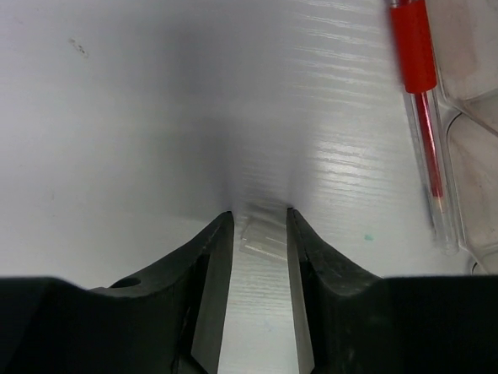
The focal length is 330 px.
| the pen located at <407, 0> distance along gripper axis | 2.8cm. |
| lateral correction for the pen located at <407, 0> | Right. |
